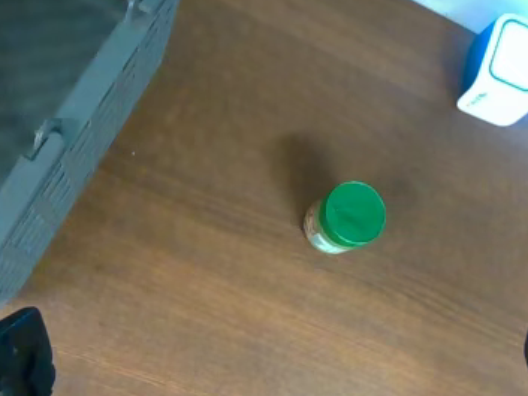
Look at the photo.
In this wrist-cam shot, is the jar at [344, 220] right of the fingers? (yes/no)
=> Yes
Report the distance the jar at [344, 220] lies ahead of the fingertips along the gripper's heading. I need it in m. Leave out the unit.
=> 0.344
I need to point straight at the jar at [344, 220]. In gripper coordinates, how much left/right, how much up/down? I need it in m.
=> right: 0.052, down: 0.197
